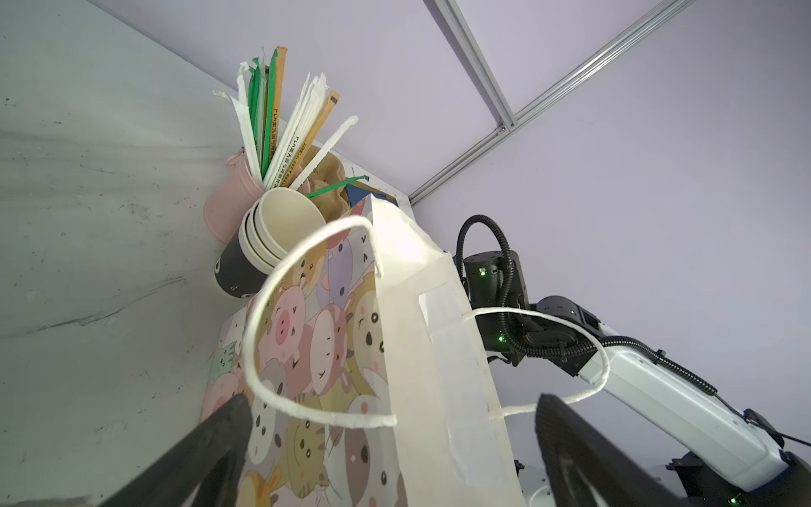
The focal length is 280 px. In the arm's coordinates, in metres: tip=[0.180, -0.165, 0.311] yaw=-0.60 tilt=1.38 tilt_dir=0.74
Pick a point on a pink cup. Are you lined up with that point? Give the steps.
Pink cup: pixel (232, 199)
Where the gripper would land, going straight down: (123, 503)
Error right in the picture: about -0.061 m, after correcting for the viewing angle (in raw pixels, the point is right of the landing spot)
Error up in the picture: about 0.267 m
Picture right, in the arm's axes = (cos(yaw), sin(yaw)) = (cos(-0.60), sin(-0.60)) = (0.825, -0.565)
Picture up, in the arm's axes = (-sin(yaw), cos(yaw)) = (0.565, 0.825)
Move = error right * picture right + error up * picture up = -0.061 * (0.825, -0.565) + 0.267 * (0.565, 0.825) = (0.101, 0.255) m
New position = tip + move = (0.180, -0.165) + (0.101, 0.255) = (0.281, 0.090) m
Distance to move = sqrt(0.101^2 + 0.255^2) = 0.274 m
Lined up (within 0.02 m)? 0.274 >= 0.02, so no
